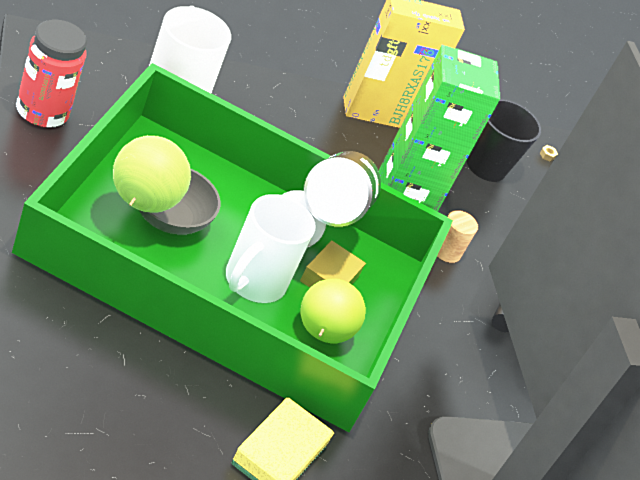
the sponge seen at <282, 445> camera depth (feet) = 4.3
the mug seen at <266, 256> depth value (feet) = 4.6
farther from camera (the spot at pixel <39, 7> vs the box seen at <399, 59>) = spot at pixel <39, 7>
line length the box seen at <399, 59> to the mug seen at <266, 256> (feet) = 1.3
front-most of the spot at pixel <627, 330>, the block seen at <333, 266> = spot at pixel <627, 330>
